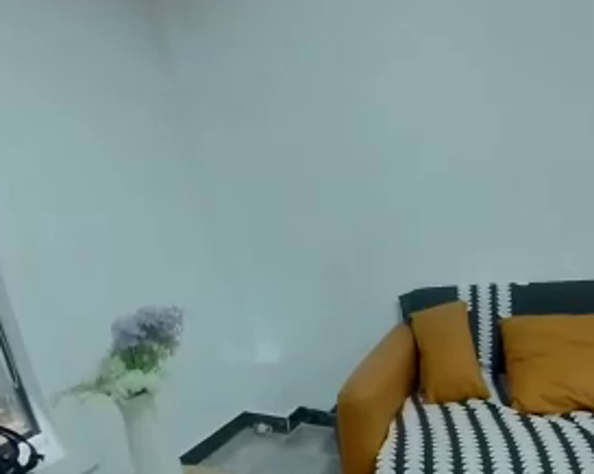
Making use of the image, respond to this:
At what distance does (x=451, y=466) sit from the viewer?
612mm

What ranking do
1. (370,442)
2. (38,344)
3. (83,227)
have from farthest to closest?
1. (83,227)
2. (38,344)
3. (370,442)

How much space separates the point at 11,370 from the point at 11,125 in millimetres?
891

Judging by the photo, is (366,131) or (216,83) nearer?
(366,131)

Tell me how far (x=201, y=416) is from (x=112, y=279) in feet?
2.479

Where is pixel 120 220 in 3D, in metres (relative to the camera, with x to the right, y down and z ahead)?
(-0.668, -0.098, 1.198)

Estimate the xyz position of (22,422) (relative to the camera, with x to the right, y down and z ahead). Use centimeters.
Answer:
(-101.2, 62.9, 80.6)

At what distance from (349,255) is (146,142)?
99.3 centimetres

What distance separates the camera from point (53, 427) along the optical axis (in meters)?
0.736

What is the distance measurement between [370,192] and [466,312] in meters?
0.557

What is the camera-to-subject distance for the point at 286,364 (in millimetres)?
1528

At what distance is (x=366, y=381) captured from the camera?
0.777 meters

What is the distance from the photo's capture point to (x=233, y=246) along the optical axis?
5.319 feet

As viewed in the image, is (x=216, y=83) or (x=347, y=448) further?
(x=216, y=83)

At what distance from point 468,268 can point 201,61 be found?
149.1 centimetres

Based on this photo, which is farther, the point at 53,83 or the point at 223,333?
the point at 223,333

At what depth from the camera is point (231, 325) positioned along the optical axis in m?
1.632

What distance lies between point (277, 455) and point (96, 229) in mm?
1233

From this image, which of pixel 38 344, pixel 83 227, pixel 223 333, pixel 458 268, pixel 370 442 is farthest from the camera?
pixel 223 333

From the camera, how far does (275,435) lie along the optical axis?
143.6cm

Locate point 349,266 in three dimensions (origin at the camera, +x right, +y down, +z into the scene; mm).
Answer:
(215, 115, 1403)

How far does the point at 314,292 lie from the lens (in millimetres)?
1466

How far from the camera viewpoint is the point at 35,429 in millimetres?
828
